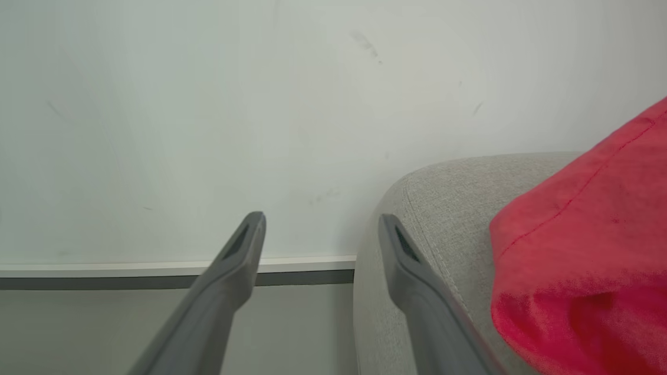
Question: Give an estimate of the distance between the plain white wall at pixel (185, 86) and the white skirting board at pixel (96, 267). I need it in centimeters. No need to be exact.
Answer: 40 cm

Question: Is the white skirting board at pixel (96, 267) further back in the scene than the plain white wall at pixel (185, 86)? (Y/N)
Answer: Y

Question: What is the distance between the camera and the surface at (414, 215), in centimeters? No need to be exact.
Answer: 25 cm

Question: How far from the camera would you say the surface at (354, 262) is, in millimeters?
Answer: 539 mm

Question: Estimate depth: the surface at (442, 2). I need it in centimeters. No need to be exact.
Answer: 34 cm

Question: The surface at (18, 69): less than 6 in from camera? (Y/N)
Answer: N

